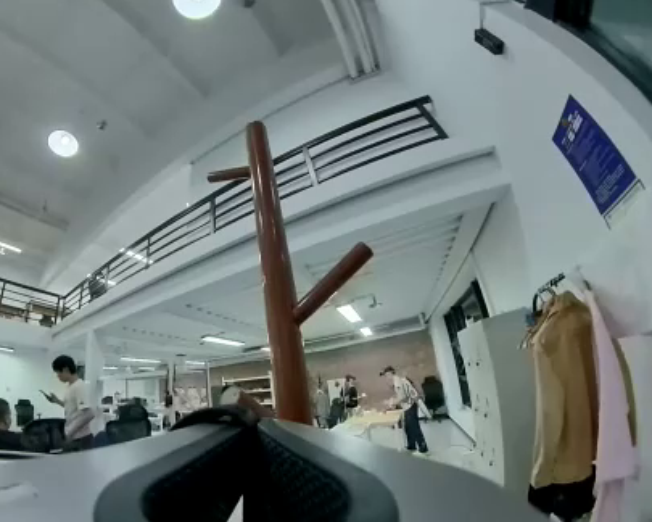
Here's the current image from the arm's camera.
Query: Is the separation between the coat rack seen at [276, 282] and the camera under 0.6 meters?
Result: Yes.
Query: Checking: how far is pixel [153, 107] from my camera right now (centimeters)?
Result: ~326 centimeters.
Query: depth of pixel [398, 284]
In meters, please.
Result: ~3.95 meters.
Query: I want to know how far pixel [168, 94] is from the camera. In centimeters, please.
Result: ~322 centimeters.
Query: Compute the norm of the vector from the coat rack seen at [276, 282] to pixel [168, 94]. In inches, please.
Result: ~191 inches.
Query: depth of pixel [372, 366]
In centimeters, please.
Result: ~552 centimeters.
